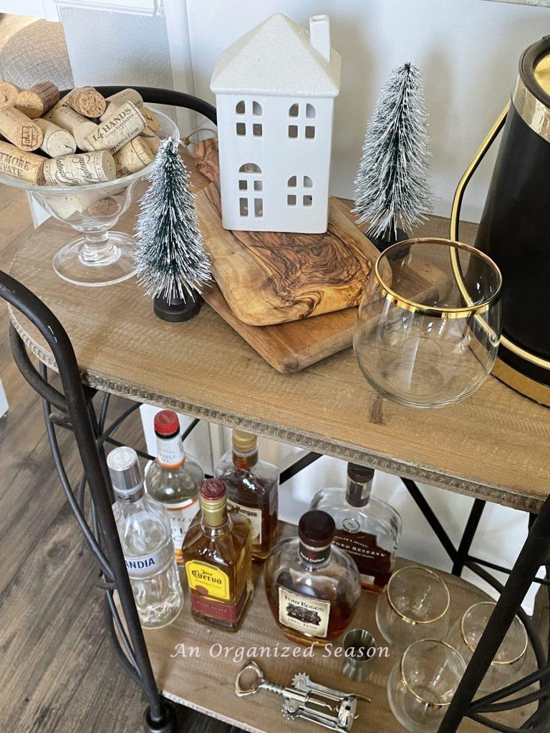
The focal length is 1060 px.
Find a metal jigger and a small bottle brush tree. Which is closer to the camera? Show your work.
Metal jigger: at (358, 653), depth ≈ 108.5 cm
Small bottle brush tree: at (394, 161), depth ≈ 83.7 cm
Compare the depths: 83.7 < 108.5
Closer to the camera: small bottle brush tree
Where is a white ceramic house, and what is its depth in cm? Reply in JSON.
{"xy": [276, 125], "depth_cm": 80.0}
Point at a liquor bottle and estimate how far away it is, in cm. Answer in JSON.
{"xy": [145, 542], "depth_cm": 104.9}
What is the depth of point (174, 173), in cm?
77.0
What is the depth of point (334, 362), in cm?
79.6
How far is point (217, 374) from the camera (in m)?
0.787
